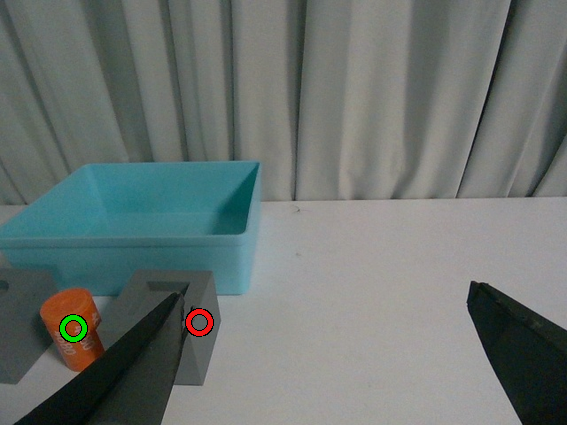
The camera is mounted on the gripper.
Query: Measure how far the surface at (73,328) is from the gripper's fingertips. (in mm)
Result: 338
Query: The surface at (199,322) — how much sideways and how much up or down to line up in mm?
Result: left by 93 and down by 199
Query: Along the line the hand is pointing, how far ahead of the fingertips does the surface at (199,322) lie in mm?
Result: 176
